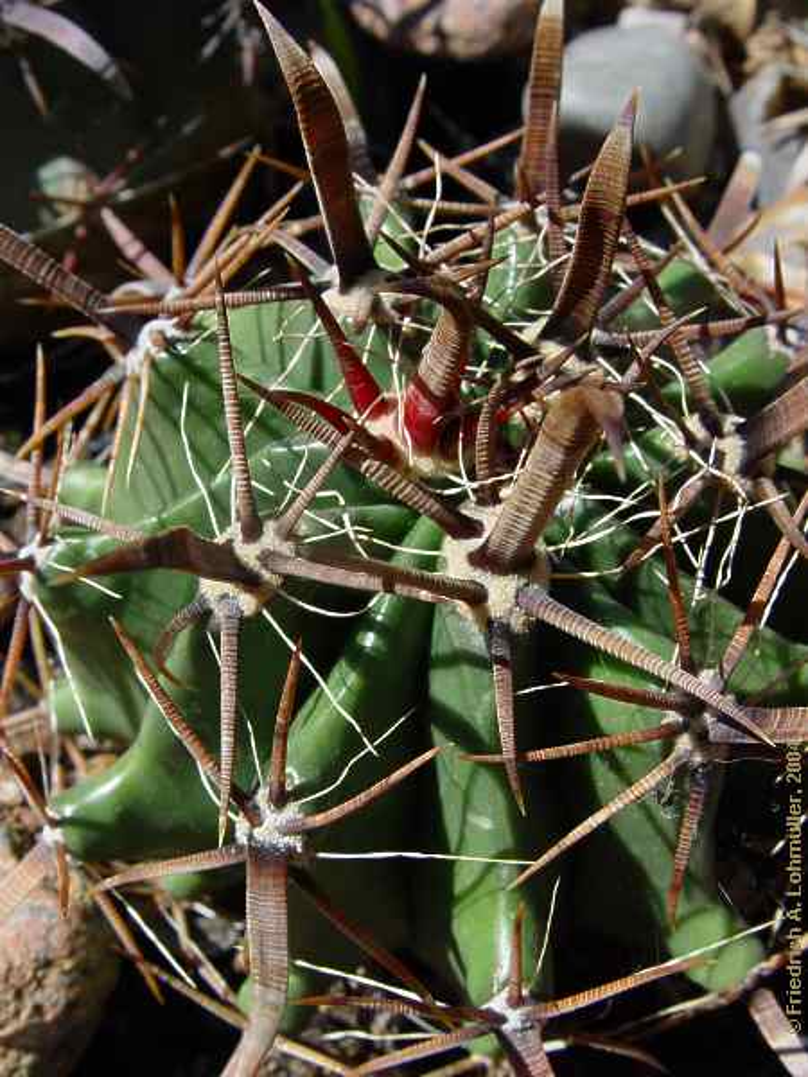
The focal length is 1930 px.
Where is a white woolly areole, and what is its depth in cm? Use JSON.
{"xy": [494, 580], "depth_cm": 23.3}
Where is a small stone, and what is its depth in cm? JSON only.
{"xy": [658, 96], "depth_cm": 38.9}
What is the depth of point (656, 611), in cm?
25.0
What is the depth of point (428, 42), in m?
0.39
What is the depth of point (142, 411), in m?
0.27
